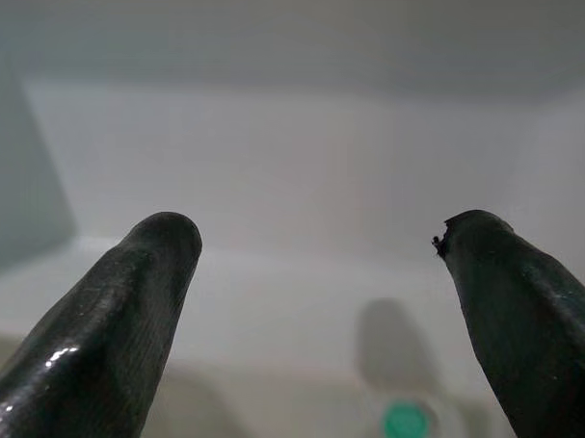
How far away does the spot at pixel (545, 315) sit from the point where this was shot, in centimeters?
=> The spot at pixel (545, 315) sits about 6.3 centimeters away.
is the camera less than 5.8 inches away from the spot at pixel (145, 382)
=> yes
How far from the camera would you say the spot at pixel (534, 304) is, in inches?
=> The spot at pixel (534, 304) sits about 2.6 inches away.
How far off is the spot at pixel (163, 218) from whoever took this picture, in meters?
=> That's 0.093 meters.
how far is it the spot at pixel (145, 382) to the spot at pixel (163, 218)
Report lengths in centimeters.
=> About 3.9 centimeters apart.
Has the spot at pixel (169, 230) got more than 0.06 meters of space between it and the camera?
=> yes
